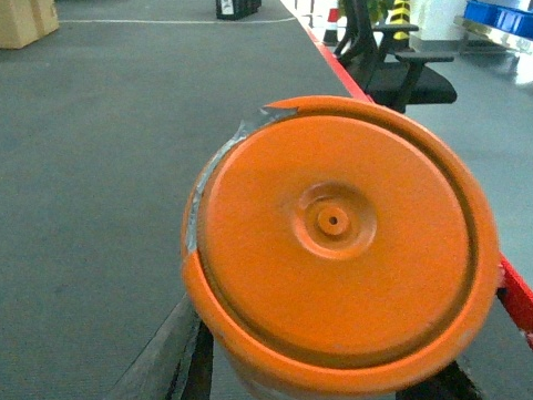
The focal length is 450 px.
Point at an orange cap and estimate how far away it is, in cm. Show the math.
Location: (340, 252)
Opposite edges: (254, 124), (424, 377)
Span in pixels = √((424 - 254)² + (377 - 124)²) = 305 px
True span ≈ 4.4 cm
Depth = focal length · true span / span in pixels = 450 · 4.4 / 305 = 6.5 cm
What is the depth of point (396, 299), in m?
0.062
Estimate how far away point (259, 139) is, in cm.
6.8
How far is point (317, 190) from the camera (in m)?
0.065
